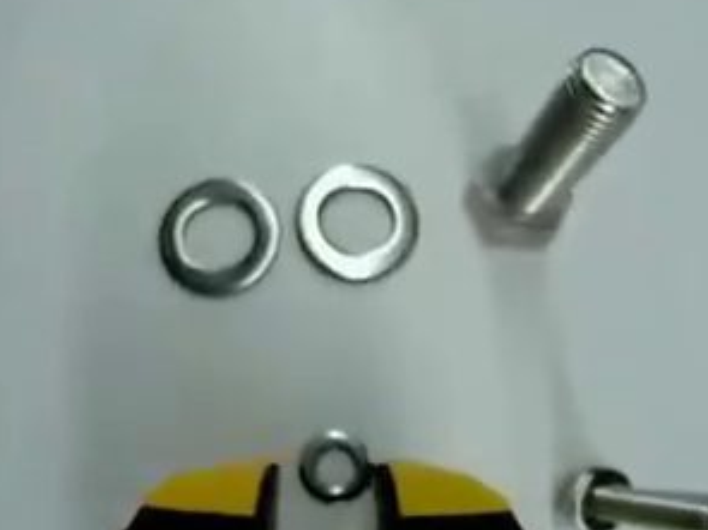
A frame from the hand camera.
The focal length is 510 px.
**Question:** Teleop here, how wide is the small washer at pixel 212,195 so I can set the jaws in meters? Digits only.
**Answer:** 0.035

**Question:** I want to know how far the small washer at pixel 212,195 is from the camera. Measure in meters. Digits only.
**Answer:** 0.149

